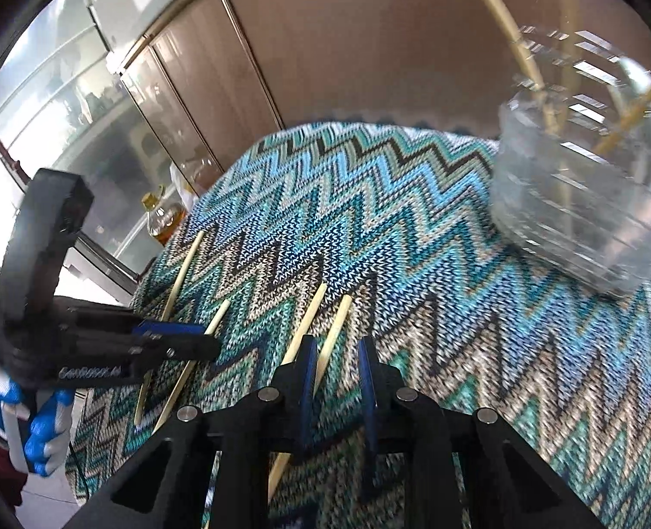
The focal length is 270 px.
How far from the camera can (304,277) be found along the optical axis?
0.183 metres

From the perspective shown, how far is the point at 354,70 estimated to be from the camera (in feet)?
0.798

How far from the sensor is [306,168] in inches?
10.29

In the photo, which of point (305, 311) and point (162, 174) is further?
point (162, 174)

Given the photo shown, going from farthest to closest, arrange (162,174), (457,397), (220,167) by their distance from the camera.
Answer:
1. (162,174)
2. (220,167)
3. (457,397)

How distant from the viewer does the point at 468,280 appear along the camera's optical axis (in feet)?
0.479

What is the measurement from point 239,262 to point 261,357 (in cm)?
8.5

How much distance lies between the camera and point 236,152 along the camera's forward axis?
0.504 m

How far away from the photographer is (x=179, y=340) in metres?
0.143

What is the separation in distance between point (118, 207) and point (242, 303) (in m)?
0.982

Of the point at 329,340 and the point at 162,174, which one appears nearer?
the point at 329,340

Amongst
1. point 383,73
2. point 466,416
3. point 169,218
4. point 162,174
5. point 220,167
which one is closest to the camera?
point 466,416

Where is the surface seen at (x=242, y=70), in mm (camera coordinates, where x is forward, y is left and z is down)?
(306, 127, -292)

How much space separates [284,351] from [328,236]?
8.9cm

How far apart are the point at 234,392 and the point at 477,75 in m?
0.332

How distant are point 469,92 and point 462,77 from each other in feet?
0.058

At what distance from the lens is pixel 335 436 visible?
0.389ft

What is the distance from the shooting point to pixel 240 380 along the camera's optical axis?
152 millimetres

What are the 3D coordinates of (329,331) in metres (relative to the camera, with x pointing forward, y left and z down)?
(0.155, -0.002, 0.040)

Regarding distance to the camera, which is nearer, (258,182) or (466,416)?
(466,416)

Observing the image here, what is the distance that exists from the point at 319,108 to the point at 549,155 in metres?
0.302

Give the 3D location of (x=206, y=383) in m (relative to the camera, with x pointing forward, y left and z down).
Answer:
(0.157, 0.083, 0.081)

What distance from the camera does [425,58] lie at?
0.190 metres
